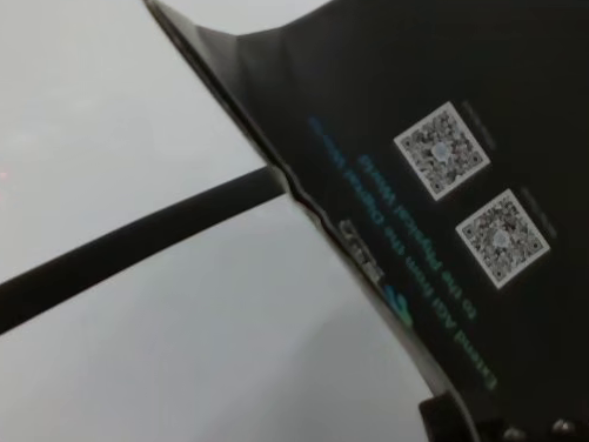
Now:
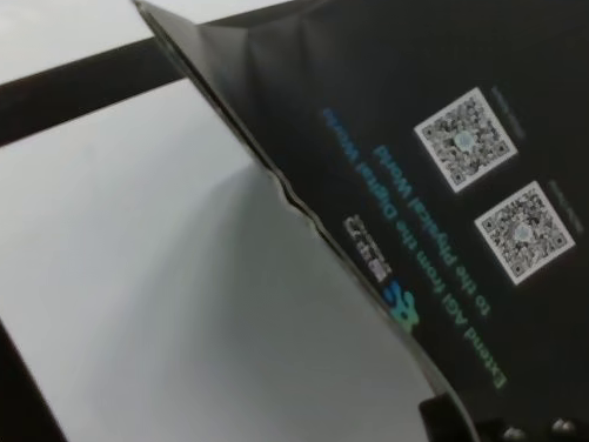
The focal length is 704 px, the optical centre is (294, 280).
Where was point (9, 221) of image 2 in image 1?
[20, 387]
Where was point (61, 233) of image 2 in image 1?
[62, 392]
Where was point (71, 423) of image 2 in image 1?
out of view
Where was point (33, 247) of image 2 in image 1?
[39, 406]
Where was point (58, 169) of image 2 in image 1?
[59, 339]
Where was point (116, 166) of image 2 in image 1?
[108, 330]
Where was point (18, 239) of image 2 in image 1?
[27, 401]
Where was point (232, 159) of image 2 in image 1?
[205, 312]
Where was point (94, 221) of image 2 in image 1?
[89, 379]
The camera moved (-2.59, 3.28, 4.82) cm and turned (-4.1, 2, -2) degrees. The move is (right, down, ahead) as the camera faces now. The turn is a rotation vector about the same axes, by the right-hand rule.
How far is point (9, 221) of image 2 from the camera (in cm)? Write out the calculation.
In image 1: (20, 387)
Lens distortion: small
With the camera's turn undone = (20, 387) rotated by (4.1, -2, 2) degrees = (-9, 327)
Disparity in y = 327 - 221 = 106 px
Pixels from centre = 327 - 280 = 47 px
Depth = (focal length · move down - pixels from centre · move ahead) / disparity = (704 · 3.28 - 47 · 4.82) / 106 = (2309.12 - 226.54) / 106 = 2082.58 / 106 = 19.6 cm
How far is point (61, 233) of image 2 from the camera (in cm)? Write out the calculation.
In image 1: (62, 392)
Lens distortion: small
With the camera's turn undone = (62, 392) rotated by (4.1, -2, 2) degrees = (34, 333)
Disparity in y = 333 - 233 = 100 px
Pixels from centre = 333 - 280 = 53 px
Depth = (focal length · move down - pixels from centre · move ahead) / disparity = (704 · 3.28 - 53 · 4.82) / 100 = (2309.12 - 255.46) / 100 = 2053.66 / 100 = 20.5 cm
